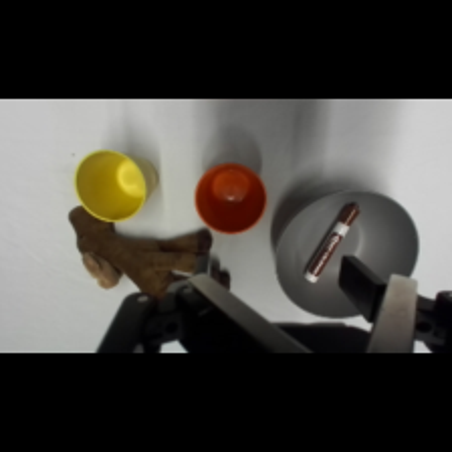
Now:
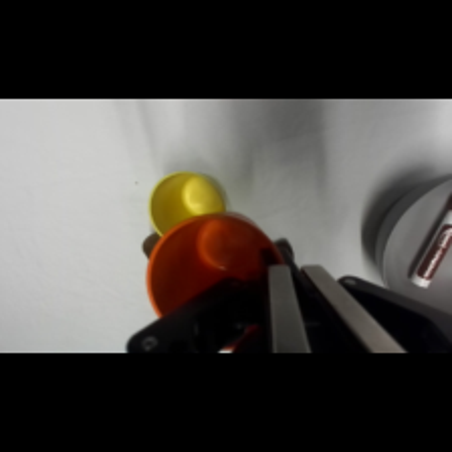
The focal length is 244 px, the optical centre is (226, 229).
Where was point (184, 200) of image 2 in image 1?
[118, 180]
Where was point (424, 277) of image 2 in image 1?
[314, 274]
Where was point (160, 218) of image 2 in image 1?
[87, 193]
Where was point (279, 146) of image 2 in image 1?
[209, 145]
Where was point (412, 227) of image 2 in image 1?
[311, 231]
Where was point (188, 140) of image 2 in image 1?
[127, 124]
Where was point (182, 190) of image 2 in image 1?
[116, 170]
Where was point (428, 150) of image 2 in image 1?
[328, 170]
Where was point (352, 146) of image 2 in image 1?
[270, 156]
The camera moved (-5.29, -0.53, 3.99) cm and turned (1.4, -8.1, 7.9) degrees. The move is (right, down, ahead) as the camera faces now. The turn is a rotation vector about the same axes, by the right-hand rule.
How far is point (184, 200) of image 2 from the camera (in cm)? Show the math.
Same point in image 1: (118, 180)
Lens distortion: small
Without the rotation = (118, 180) rotated by (-1.4, 8.1, -7.9) degrees = (152, 201)
Disparity in x = 152 - 184 = -32 px
Pixels from centre = 152 - 226 = -74 px
Depth = (focal length * move right - pixels from centre * move ahead) / disparity = (244 * (-5.29) - (-74) * 3.99) / (-32) = (-1290.76 - (-295.26)) / (-32) = -995.5 / (-32) = 31.1 cm
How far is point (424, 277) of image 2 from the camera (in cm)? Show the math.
Same point in image 1: (314, 274)
Lens distortion: small
Without the rotation = (314, 274) rotated by (-1.4, 8.1, -7.9) degrees = (362, 267)
Disparity in x = 362 - 424 = -62 px
Pixels from centre = 362 - 226 = 136 px
Depth = (focal length * move right - pixels from centre * move ahead) / disparity = (244 * (-5.29) - 136 * 3.99) / (-62) = (-1290.76 - 542.64) / (-62) = -1833.4 / (-62) = 29.6 cm
